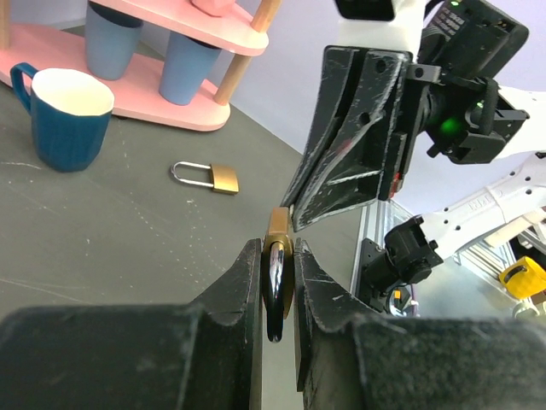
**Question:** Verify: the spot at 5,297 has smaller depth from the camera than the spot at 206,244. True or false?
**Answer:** true

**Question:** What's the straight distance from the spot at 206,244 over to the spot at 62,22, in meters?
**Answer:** approx. 0.504 m

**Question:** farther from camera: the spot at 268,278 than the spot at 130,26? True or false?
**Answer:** false

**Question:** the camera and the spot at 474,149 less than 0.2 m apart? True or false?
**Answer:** false

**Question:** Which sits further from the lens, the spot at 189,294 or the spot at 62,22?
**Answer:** the spot at 62,22

